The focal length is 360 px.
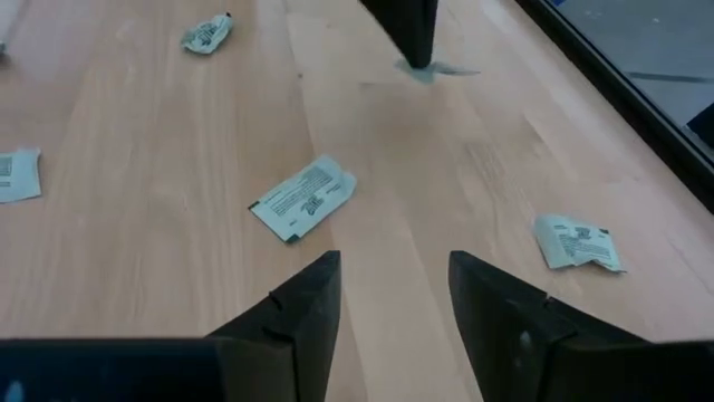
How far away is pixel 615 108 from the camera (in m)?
0.35

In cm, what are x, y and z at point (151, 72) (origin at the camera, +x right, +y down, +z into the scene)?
(-14.3, -9.1, 24.9)

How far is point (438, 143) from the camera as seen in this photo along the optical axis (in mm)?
264

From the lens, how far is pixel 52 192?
18.2 centimetres

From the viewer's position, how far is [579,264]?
0.22 m

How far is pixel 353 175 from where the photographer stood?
22.9cm

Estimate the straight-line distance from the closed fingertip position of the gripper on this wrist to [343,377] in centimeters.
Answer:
7.7

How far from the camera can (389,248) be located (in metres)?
0.20

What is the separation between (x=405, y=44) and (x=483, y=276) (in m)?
0.19

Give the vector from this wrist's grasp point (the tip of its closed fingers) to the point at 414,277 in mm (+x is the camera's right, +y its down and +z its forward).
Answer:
(20, 21, 86)

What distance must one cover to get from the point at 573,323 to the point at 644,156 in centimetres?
32.8

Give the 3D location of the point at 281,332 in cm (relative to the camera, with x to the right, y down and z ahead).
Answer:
(-1.3, 2.1, 6.0)

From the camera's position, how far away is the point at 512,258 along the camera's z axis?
21.6 centimetres

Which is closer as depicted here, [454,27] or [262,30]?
[262,30]

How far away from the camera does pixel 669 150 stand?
0.31 meters

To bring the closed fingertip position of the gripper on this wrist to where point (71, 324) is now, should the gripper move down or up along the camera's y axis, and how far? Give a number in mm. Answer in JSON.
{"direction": "down", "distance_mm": 31}

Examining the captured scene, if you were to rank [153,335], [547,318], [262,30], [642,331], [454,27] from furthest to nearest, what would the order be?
[454,27], [262,30], [642,331], [153,335], [547,318]

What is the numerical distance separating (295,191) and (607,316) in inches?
7.57

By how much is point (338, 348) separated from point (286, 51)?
0.23 meters

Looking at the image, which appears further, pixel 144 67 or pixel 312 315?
pixel 144 67

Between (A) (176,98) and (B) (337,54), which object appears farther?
(B) (337,54)

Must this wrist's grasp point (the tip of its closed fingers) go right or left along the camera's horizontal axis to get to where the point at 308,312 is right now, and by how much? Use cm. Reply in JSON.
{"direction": "left", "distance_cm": 2.0}

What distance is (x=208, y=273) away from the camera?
0.17 metres

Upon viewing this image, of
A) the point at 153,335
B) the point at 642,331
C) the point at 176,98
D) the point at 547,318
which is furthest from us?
the point at 176,98

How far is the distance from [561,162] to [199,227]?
0.26m

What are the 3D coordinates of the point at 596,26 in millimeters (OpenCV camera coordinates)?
(1810, -1349, 2725)

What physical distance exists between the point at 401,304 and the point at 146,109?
0.20m
